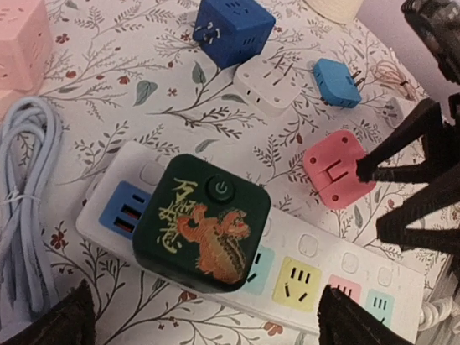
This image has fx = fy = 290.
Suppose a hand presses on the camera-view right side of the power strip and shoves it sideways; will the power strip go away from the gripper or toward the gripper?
Toward the gripper
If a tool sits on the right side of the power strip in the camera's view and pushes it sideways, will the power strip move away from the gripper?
No
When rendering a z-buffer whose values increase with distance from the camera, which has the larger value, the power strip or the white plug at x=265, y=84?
The white plug
